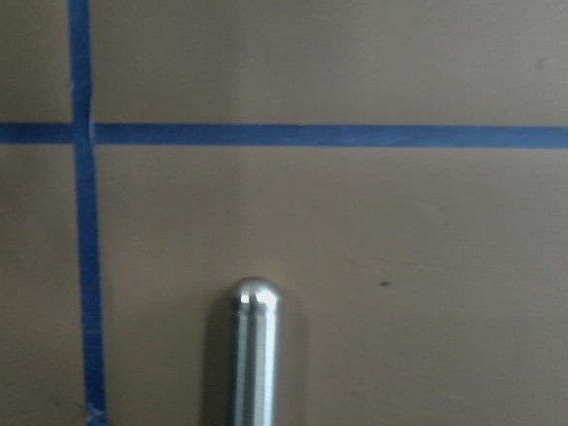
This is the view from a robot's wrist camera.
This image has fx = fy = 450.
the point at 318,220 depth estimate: 20.5 cm.
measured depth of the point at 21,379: 21.4 cm.
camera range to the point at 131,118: 20.4 cm.
